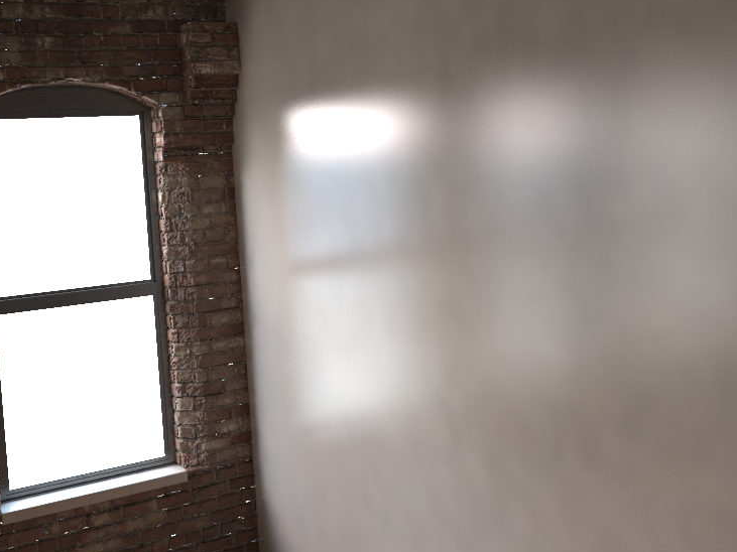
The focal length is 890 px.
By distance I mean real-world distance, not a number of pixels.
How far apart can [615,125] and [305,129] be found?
1987 mm

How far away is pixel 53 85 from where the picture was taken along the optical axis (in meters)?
4.65

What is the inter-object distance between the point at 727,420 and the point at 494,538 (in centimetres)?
119

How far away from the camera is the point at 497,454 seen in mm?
3121

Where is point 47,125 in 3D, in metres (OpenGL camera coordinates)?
(-1.70, 0.80, -4.70)

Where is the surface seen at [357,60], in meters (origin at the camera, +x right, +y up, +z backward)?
(-0.05, 0.89, -3.65)

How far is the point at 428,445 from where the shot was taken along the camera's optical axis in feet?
11.5

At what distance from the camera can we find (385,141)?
3525 millimetres

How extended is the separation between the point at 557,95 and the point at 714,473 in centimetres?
113

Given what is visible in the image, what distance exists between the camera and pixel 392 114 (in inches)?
136

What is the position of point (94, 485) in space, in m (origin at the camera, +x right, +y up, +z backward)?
(-1.47, -1.12, -4.91)

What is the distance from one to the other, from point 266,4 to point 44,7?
1119mm

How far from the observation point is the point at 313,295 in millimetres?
4284

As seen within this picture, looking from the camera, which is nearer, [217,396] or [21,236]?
[21,236]

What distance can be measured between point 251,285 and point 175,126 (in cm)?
96

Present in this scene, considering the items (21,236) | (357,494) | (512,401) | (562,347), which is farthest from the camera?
(21,236)

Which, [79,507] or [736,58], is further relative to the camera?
[79,507]

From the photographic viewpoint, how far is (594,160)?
2525 mm

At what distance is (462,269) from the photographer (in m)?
3.17

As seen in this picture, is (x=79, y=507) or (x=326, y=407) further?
(x=79, y=507)

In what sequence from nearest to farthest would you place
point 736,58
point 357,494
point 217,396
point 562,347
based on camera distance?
point 736,58 → point 562,347 → point 357,494 → point 217,396

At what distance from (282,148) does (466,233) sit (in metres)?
1.57

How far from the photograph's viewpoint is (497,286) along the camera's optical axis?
300 cm
